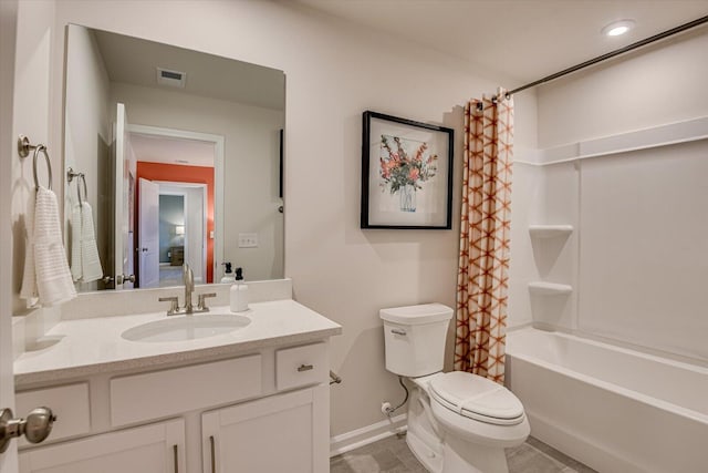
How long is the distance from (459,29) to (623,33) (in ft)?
3.32

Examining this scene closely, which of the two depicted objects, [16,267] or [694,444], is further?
[694,444]

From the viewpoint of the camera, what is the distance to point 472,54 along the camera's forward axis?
2.36 metres

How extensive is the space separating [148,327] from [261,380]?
0.54 metres

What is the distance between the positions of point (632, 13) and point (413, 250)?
178 cm

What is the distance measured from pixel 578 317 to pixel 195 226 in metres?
2.65

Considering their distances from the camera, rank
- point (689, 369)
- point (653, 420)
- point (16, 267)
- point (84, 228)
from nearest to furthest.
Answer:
point (16, 267) → point (84, 228) → point (653, 420) → point (689, 369)

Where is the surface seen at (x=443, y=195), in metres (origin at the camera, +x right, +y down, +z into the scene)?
(0.60, -0.28, 2.34)

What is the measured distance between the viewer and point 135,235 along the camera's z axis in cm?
151

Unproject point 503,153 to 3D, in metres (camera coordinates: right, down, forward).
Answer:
(0.94, -0.52, 2.18)

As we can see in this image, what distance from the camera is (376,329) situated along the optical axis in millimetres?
2100

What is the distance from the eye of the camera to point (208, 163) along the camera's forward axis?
5.42 feet

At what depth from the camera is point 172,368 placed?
1039 mm

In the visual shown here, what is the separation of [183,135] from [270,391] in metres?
1.18

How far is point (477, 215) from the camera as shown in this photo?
89.5 inches

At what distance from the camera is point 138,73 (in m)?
1.49

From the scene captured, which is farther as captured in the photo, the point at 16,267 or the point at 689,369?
the point at 689,369

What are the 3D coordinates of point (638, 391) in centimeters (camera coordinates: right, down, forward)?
(173, 94, 210)

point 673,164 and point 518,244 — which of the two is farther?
point 518,244

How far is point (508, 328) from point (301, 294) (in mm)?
1751

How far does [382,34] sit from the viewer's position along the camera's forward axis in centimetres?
208

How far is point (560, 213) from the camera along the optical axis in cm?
270

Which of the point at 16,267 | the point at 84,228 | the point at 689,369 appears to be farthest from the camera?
the point at 689,369
